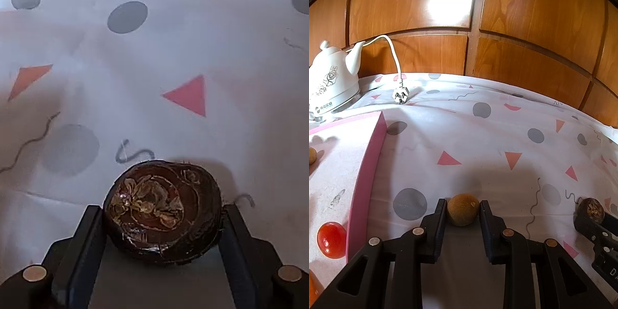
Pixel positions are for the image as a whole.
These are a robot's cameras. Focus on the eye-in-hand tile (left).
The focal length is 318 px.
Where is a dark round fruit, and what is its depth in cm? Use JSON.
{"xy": [163, 213], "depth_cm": 10.6}
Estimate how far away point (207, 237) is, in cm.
10.4
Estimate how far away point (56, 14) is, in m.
0.229
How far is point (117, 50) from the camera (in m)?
0.196
